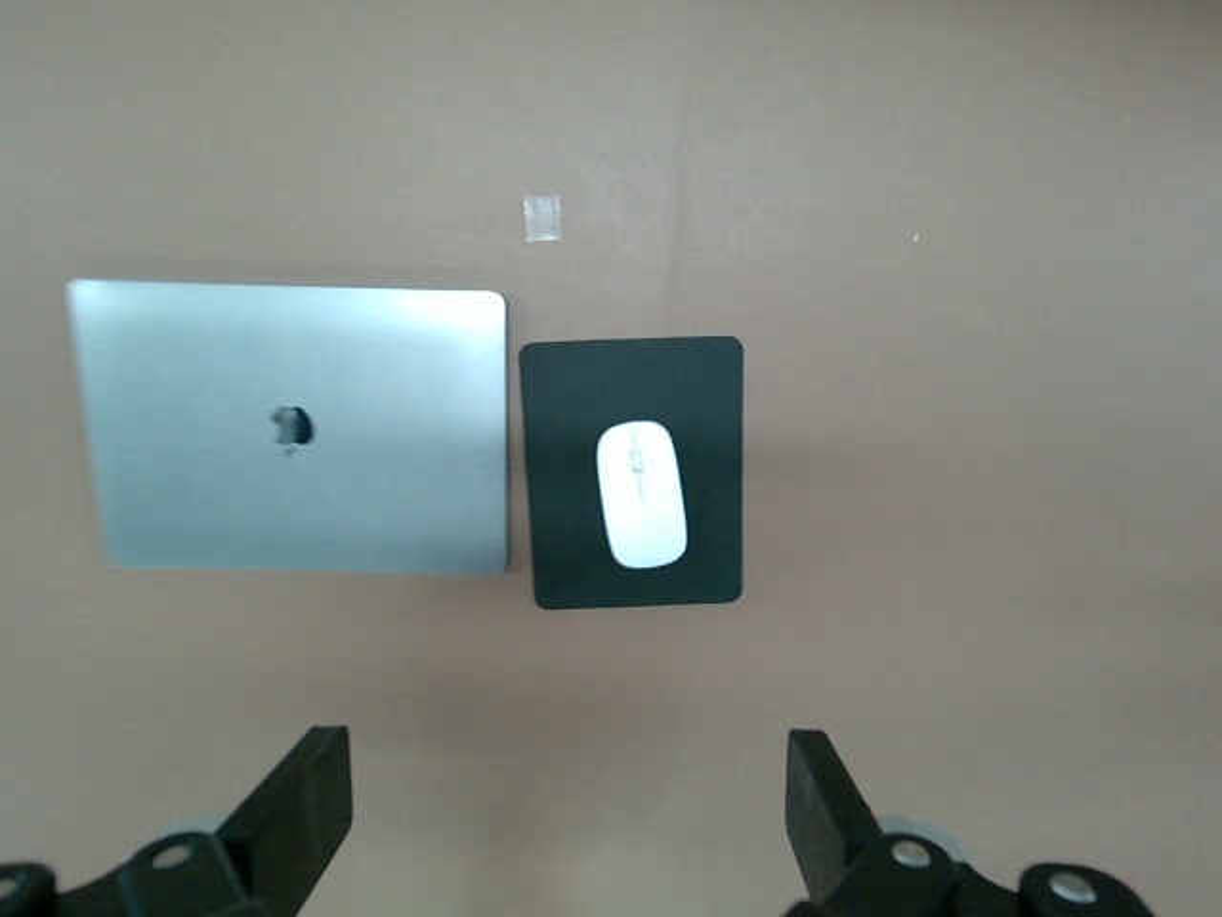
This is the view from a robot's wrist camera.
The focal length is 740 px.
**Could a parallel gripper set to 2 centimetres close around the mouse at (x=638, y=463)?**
No

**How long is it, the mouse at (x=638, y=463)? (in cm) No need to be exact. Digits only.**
11

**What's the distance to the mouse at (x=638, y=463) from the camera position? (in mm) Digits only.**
536

